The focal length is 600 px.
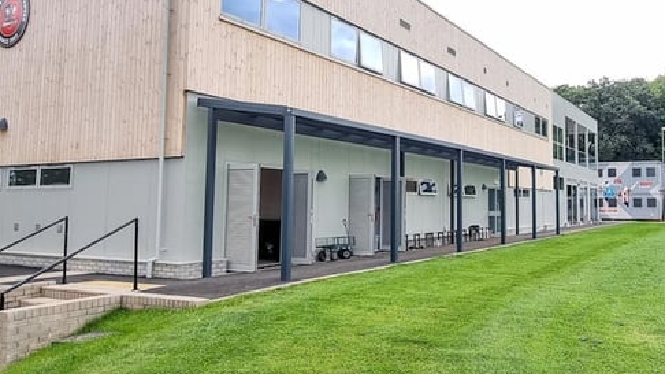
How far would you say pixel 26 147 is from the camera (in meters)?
12.5

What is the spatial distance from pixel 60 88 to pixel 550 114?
25.4 metres

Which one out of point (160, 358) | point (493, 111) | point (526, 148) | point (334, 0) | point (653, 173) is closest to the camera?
point (160, 358)

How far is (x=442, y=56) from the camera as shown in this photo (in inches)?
734

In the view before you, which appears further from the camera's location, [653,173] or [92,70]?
[653,173]

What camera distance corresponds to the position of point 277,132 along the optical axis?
11.7 m

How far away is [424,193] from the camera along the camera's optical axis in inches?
679

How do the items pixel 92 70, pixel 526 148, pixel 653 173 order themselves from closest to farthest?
pixel 92 70 → pixel 526 148 → pixel 653 173

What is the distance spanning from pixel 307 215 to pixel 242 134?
231 cm

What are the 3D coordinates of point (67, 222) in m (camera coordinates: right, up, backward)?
(-4.70, -0.61, -11.11)

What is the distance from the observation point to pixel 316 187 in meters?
12.9

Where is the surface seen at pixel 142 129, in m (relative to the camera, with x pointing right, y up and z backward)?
(-3.18, 0.99, -10.31)

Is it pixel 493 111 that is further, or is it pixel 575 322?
pixel 493 111

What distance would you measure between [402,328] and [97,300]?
382 centimetres

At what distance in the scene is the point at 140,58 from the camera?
10449 mm

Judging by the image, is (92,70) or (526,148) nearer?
(92,70)

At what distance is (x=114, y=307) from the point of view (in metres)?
7.72

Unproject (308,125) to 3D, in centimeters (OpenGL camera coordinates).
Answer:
(-44, 118, -1133)

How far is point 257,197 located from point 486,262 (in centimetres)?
464

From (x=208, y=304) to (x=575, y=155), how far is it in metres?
32.3

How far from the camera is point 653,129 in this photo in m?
54.3

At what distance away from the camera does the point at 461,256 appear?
42.3 feet

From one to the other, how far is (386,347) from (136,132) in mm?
6765
